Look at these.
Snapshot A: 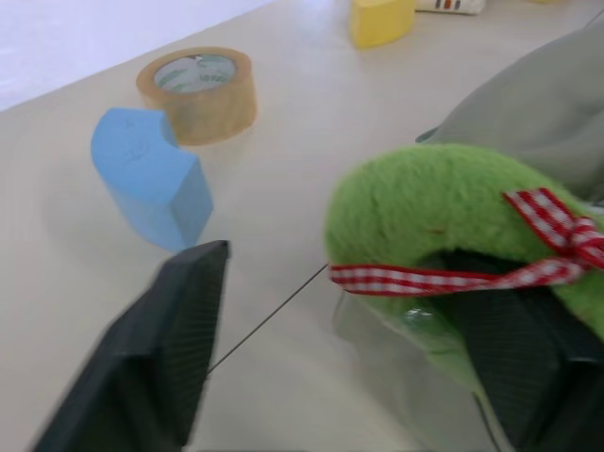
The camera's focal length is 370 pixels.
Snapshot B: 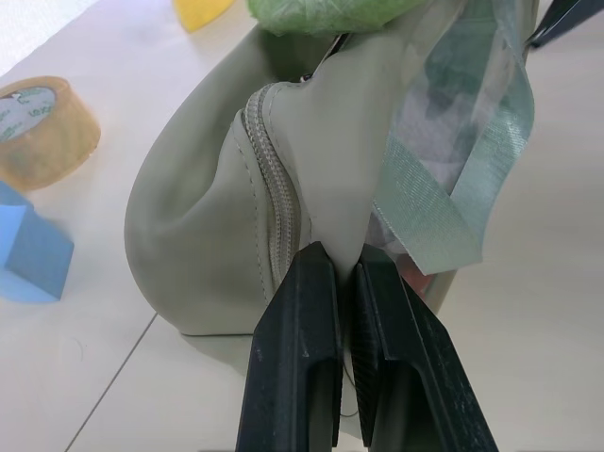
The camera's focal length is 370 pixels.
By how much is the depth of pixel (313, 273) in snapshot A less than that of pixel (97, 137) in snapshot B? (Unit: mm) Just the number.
115

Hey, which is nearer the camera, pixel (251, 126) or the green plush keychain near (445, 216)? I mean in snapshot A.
green plush keychain near (445, 216)

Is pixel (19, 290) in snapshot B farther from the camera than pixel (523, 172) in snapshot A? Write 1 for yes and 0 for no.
1

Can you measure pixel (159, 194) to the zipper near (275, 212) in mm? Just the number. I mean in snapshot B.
33

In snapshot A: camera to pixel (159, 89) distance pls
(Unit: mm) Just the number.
327

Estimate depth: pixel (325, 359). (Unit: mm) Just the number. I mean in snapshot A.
203

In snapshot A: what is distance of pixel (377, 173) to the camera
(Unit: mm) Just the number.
82

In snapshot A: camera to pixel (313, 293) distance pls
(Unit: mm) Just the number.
231

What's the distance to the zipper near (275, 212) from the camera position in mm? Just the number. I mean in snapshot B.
102

